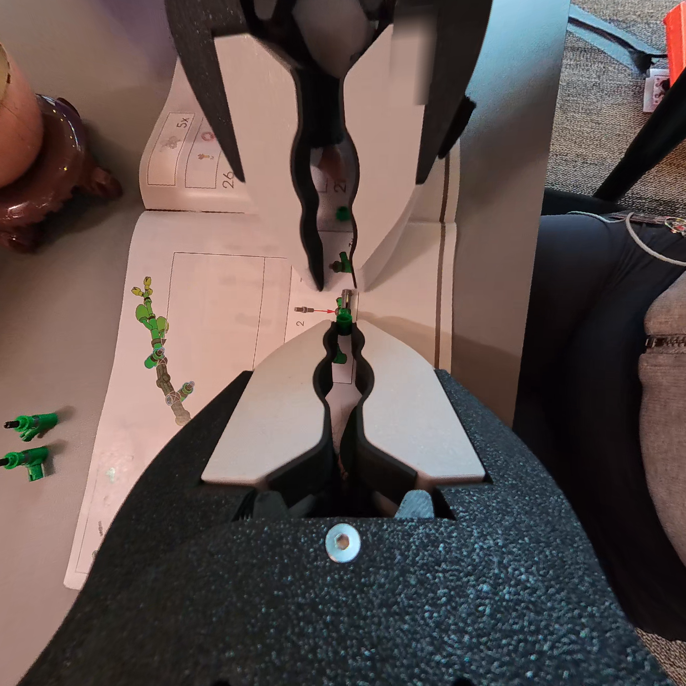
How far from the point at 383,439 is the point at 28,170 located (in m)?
0.215

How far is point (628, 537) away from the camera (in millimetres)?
194

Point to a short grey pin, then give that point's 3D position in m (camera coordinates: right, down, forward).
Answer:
(347, 297), at (0.002, -0.023, 0.147)

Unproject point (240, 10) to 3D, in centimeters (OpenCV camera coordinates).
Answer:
(-3.0, -9.8, 8.4)

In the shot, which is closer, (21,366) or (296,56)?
(296,56)

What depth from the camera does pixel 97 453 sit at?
0.483 ft

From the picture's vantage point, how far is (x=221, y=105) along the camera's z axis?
0.100 meters

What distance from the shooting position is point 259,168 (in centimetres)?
11.0

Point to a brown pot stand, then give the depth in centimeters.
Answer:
(44,167), 14.6 centimeters

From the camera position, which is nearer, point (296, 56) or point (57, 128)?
point (296, 56)

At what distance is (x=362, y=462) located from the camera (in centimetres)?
7.3

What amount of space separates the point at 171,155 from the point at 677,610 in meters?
0.440

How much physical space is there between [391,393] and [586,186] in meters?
1.151

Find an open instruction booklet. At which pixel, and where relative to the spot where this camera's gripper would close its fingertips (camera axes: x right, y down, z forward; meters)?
(222, 297), offset (-0.065, -0.016, 0.011)

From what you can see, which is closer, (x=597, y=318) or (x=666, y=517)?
(x=666, y=517)

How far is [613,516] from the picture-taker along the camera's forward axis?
0.197 metres

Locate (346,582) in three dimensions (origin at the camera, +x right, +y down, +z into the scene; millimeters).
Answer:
(1, 38, 45)

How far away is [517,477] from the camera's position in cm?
6.3

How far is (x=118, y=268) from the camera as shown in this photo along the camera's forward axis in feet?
0.537

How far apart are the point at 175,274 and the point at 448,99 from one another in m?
0.149
